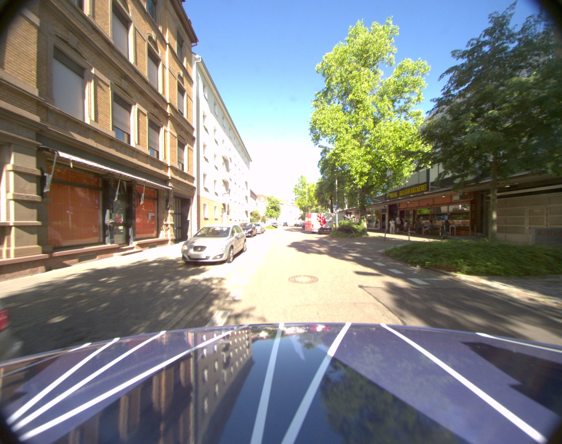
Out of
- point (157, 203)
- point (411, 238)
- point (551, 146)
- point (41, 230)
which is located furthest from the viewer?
point (411, 238)

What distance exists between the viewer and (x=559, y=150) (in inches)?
199

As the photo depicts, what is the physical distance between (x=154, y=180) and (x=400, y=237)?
62.7 ft

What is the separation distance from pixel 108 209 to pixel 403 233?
76.2ft

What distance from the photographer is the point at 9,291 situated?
4.77 meters

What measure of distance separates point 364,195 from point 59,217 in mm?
19500

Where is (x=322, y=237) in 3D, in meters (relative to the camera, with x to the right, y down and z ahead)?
(4.10, 1.29, 19.81)

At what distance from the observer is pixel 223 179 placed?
23.2 metres

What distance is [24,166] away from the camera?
220 inches

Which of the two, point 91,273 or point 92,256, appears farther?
point 92,256

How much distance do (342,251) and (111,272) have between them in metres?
9.69

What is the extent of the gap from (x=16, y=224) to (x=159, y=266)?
371 centimetres

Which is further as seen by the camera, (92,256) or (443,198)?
(443,198)

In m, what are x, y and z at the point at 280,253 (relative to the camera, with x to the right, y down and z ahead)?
(-0.07, 1.50, 10.09)

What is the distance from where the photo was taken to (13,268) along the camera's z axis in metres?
5.25

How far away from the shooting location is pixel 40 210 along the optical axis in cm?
605

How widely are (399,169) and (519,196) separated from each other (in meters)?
8.52

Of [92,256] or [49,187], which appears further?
[92,256]

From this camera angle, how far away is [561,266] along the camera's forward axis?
5.29 metres

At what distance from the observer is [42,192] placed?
597 centimetres

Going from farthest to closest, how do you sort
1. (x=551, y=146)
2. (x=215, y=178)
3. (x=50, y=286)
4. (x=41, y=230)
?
1. (x=215, y=178)
2. (x=551, y=146)
3. (x=41, y=230)
4. (x=50, y=286)

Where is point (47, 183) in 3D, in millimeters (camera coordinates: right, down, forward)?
(-7138, -1223, 5998)

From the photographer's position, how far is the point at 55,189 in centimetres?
691
